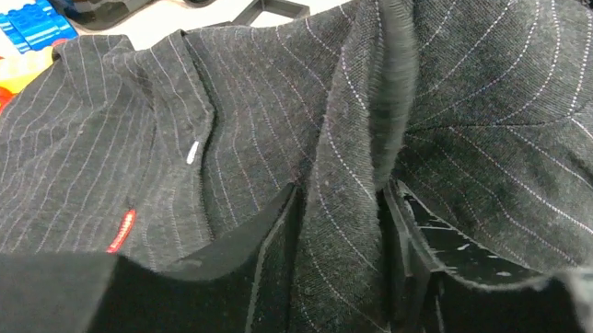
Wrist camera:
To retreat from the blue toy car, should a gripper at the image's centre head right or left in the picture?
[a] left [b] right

b

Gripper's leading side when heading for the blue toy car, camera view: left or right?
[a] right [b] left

b

